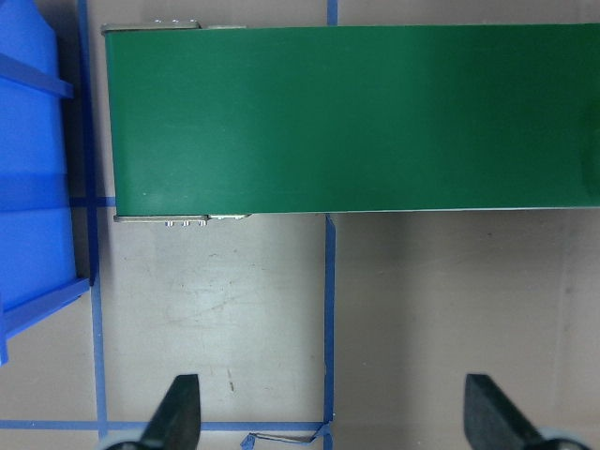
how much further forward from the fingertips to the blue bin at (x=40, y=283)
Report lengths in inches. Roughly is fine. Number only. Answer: 8
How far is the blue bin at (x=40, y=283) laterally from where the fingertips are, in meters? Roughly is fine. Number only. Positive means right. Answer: -0.24
